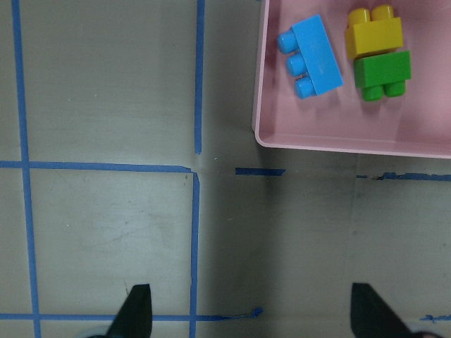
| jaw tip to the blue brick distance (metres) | 0.343 |
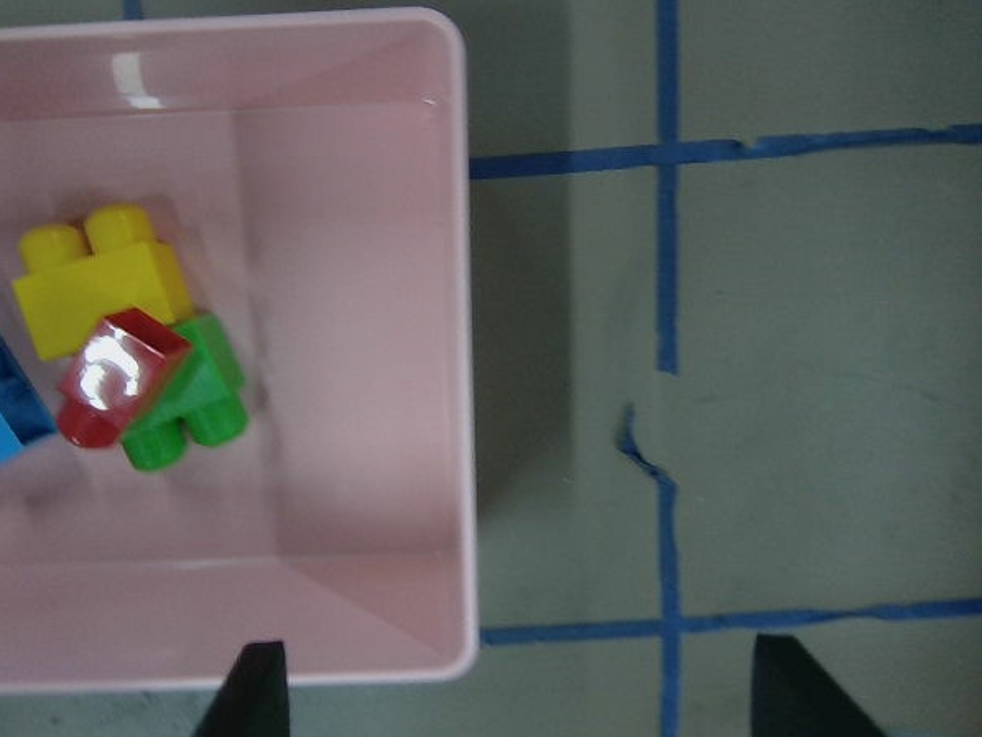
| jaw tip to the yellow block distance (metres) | 0.273 |
